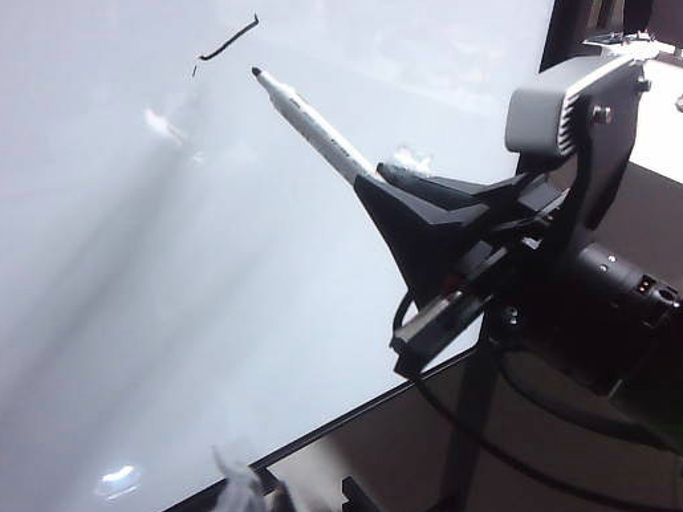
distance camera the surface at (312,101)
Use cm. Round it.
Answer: 44 cm
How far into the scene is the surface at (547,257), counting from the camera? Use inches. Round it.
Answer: 10 in
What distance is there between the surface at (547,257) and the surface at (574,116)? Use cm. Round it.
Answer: 7 cm
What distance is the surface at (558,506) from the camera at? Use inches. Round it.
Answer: 53 in
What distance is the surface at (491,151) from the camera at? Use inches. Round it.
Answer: 24 in
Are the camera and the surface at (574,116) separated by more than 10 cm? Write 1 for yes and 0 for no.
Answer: 1
